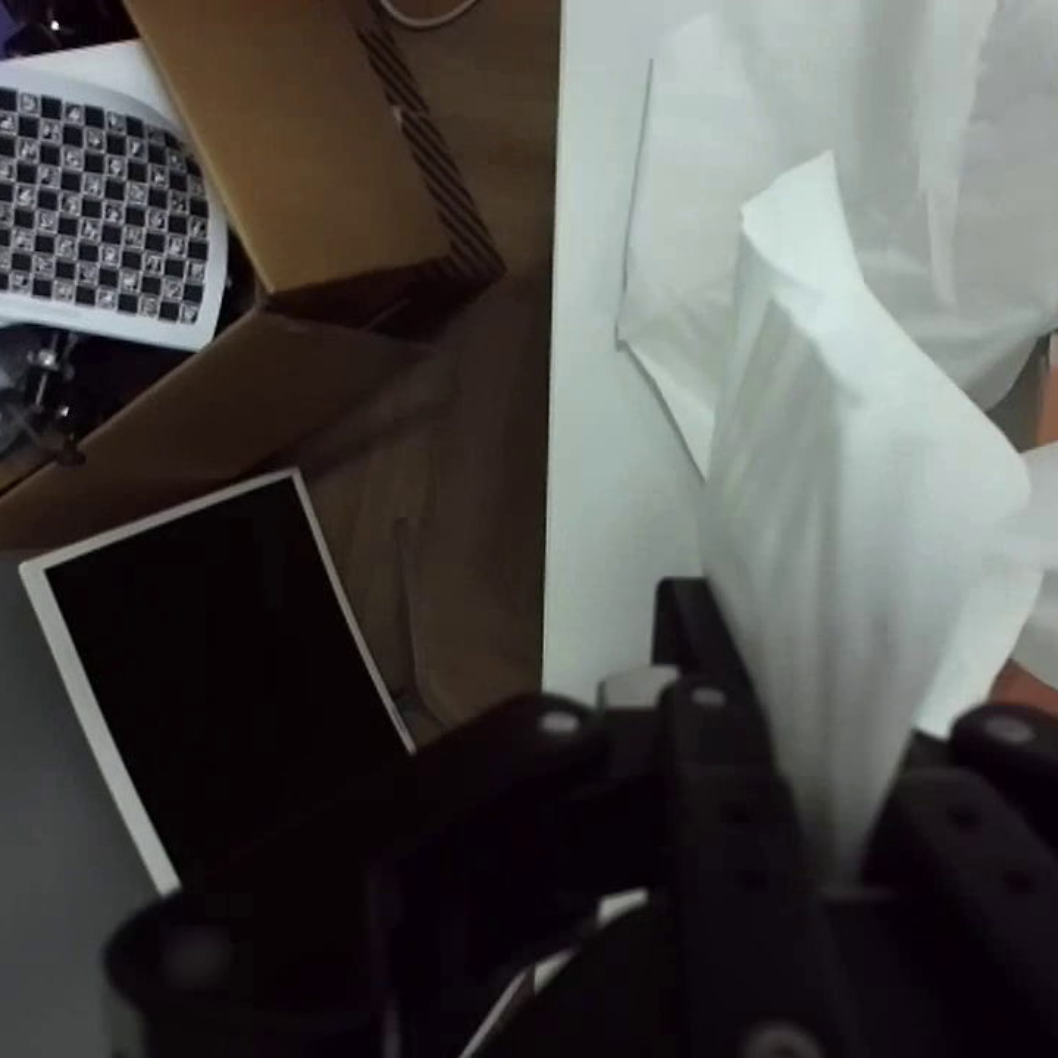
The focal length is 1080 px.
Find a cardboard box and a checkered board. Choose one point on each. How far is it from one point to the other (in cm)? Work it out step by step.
Cardboard box: pixel (318, 149), depth ≈ 98.8 cm
Checkered board: pixel (63, 229), depth ≈ 95.6 cm
Offset in the image plane ≈ 23.5 cm
Depth offset = 98.8 − 95.6 = 3.2 cm
Distance = √(offset in the image plane² + depth offset²) = √(23.5² + 3.2²) = 23.7 cm
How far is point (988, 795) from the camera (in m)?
0.101
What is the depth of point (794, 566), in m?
0.142
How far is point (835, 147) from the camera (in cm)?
45.2
